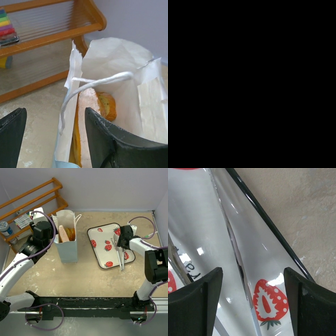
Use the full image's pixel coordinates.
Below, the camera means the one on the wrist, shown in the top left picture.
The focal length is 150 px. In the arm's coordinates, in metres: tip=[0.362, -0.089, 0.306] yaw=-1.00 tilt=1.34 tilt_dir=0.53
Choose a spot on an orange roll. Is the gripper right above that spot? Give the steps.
Orange roll: pixel (108, 105)
Going straight down, the gripper lands at: (39, 145)
Offset right in the picture ≈ 0.141 m
Offset up in the picture ≈ 0.072 m
Picture right, in the arm's axes = (cos(yaw), sin(yaw)) = (cos(-1.00), sin(-1.00)) = (0.540, -0.841)
Picture up, in the arm's axes = (-sin(yaw), cos(yaw)) = (0.841, 0.540)
Move = offset right · picture right + offset up · picture up = 0.141 · (0.540, -0.841) + 0.072 · (0.841, 0.540) = (0.137, -0.080) m
New position = tip + move = (0.362, -0.089) + (0.137, -0.080) = (0.499, -0.169) m
Distance to move = √(0.137² + (-0.080)²) = 0.159 m
Lined up (within 0.02 m)? 0.159 ≥ 0.02, so no
